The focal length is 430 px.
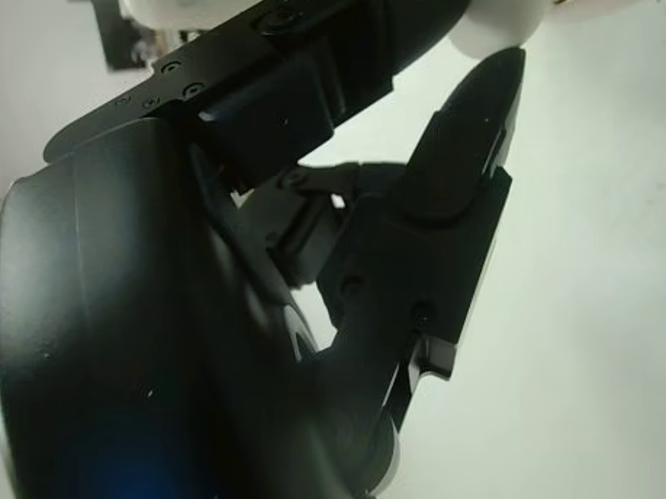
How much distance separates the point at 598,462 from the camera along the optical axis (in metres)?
0.204

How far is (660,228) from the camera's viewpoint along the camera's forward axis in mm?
155

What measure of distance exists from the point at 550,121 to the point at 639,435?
0.136 m

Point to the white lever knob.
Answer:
(507, 3)

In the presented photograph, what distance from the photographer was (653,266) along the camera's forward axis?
6.33 inches

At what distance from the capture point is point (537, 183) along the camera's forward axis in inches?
7.63

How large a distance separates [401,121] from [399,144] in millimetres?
15

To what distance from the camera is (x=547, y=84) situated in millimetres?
179

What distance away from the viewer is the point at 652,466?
180mm

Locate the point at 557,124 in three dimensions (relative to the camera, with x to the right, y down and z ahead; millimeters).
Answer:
(94, -52, 179)

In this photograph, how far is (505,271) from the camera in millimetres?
223

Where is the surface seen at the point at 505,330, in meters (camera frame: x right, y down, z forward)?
(0.093, 0.043, 0.235)

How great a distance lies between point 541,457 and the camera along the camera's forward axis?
0.776ft

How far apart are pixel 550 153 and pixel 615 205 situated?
0.034 m

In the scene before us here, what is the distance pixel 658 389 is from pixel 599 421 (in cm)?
3.6
